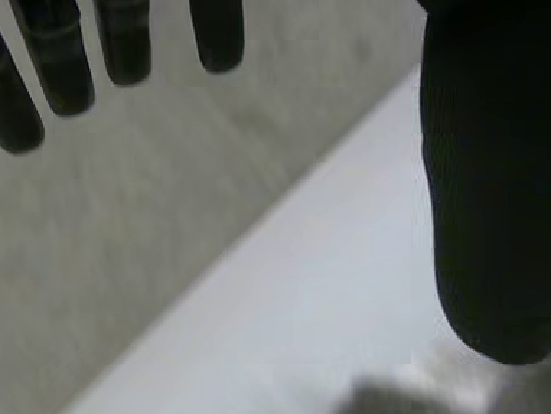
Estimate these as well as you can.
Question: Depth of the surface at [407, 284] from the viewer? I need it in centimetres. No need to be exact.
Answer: Somewhere near 43 centimetres.

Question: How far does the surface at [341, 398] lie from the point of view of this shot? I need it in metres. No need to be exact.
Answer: That's 0.38 metres.

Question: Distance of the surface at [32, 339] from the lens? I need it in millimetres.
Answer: 618 millimetres or so.

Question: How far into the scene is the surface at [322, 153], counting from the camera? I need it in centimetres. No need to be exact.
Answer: The surface at [322, 153] sits about 76 centimetres away.

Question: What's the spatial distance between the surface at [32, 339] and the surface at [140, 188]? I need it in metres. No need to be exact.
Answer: Straight line: 0.22 metres.

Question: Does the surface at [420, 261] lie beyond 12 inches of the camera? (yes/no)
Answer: yes

